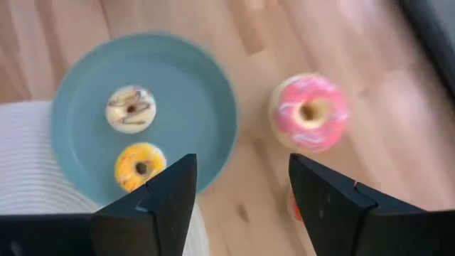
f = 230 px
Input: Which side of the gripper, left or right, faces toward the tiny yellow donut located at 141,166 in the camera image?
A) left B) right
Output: A
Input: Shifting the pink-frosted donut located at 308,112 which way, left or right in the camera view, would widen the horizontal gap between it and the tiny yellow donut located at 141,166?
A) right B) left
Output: A
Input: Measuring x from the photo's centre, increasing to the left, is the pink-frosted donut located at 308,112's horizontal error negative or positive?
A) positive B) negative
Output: B
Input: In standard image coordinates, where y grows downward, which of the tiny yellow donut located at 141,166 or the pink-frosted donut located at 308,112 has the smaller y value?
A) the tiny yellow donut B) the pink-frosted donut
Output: B
